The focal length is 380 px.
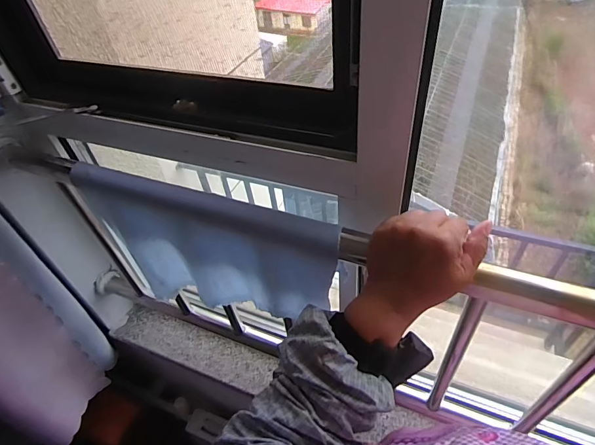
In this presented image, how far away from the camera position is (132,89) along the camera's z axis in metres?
0.607

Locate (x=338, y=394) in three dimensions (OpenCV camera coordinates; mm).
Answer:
(37, 153, 338)

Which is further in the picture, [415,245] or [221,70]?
[221,70]

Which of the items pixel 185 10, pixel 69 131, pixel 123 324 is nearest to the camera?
pixel 185 10

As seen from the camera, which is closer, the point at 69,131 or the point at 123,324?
the point at 69,131

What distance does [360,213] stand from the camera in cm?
43.9

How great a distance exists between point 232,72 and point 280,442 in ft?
1.327

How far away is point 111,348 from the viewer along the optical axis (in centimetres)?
85.6

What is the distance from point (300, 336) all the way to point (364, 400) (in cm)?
8.2

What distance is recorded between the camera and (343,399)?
0.335m

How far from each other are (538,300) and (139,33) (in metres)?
0.545

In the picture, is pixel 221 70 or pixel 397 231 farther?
pixel 221 70

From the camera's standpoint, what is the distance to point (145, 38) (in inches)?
18.94

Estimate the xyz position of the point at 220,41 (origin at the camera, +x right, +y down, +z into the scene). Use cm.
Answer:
(-8.9, -21.0, 43.9)

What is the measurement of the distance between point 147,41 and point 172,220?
0.232 meters

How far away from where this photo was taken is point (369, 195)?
1.375 ft

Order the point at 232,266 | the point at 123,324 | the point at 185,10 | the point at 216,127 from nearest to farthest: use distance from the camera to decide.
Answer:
the point at 185,10 → the point at 216,127 → the point at 232,266 → the point at 123,324

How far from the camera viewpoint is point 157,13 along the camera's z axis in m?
0.447

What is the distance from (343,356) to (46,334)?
2.039ft

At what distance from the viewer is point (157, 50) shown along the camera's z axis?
485mm

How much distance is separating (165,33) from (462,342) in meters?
0.526

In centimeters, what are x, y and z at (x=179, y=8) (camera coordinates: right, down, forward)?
(-13.4, -24.4, 43.2)

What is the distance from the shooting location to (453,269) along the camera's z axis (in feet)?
1.120
